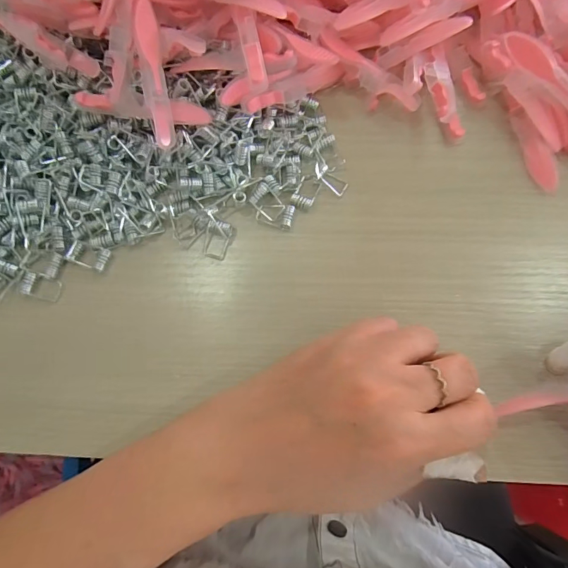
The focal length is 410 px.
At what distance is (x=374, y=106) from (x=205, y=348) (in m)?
0.19

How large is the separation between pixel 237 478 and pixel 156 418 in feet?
0.23

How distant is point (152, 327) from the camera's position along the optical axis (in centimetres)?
23.8

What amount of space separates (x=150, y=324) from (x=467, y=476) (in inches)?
7.20

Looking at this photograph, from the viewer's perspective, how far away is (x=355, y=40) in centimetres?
25.9

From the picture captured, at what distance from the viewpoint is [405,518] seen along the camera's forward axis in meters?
0.32

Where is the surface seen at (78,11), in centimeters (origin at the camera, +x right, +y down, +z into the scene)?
(-12.0, -15.9, 23.7)

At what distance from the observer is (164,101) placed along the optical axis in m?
0.23

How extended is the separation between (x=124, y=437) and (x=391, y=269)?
6.94 inches

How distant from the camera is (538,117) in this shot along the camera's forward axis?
0.25 metres

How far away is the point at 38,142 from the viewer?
0.825 feet

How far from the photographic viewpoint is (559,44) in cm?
25.3

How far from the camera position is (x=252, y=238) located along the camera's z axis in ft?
0.82

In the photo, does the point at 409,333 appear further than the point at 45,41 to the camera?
No

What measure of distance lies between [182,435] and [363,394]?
0.09 meters

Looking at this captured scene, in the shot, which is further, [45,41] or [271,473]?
[45,41]

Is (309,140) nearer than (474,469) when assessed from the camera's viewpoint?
No

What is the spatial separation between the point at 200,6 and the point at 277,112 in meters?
0.08

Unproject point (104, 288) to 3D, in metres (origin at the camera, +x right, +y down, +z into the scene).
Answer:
(-0.108, 0.003, 0.245)

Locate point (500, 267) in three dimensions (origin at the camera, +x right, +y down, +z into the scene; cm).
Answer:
(13.0, -1.0, 24.1)

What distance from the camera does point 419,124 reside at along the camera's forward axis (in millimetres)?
264
